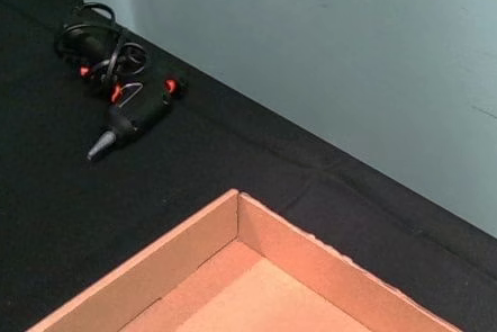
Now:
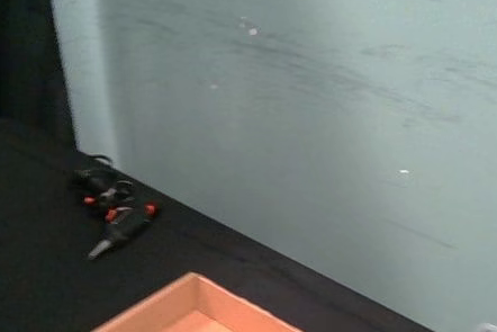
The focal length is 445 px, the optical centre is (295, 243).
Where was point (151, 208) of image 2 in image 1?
[172, 85]
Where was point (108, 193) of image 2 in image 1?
[111, 60]
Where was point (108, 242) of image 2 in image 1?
[113, 135]
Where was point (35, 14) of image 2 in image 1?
out of view
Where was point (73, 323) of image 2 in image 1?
[65, 258]
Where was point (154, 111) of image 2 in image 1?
out of view
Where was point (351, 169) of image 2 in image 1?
[438, 35]
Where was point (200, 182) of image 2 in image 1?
[234, 51]
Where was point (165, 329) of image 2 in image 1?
[196, 270]
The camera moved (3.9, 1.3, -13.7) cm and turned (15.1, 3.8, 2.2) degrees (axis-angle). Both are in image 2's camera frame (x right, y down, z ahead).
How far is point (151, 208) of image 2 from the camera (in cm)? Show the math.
Same point in image 1: (172, 85)
Lens distortion: small
Corrected for the turn = (172, 85) rotated by (-15.1, -3.8, -2.2) degrees = (144, 212)
Shift in x = 144 − 151 = -7 px, too small to triangulate
Depth by eye ≈ 53.0 cm
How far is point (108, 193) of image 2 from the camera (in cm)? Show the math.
Same point in image 1: (111, 60)
Lens distortion: small
Corrected for the turn = (111, 60) rotated by (-15.1, -3.8, -2.2) degrees = (85, 190)
Shift in x = 85 − 108 = -23 px
Pixels from centre = 85 − 295 = -210 px
Depth = (focal length × move right − pixels from centre × move ahead) / shift = (445 × 3.9 − (-210) × (-13.7)) / (-23) = (1735.5 − 2877) / (-23) = -1141.5 / (-23) = 49.6 cm
